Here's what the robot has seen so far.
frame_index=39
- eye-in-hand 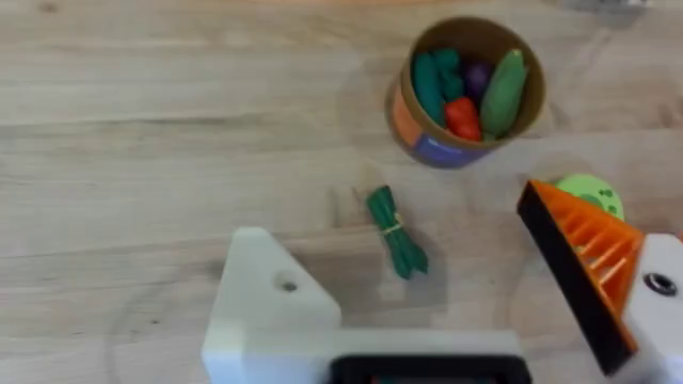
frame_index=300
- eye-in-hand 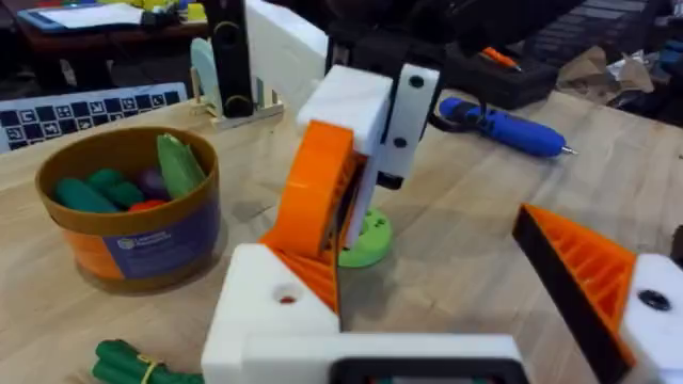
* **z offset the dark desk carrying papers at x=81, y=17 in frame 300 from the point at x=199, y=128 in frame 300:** 66 centimetres.
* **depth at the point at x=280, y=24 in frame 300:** 26 centimetres.
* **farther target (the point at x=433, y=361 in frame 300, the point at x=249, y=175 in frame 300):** The point at x=249, y=175 in frame 300.
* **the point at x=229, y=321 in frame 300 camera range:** 11 centimetres.
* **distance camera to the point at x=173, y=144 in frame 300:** 35 centimetres.
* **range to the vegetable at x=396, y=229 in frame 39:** 42 centimetres.
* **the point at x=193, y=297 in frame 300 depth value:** 34 centimetres.
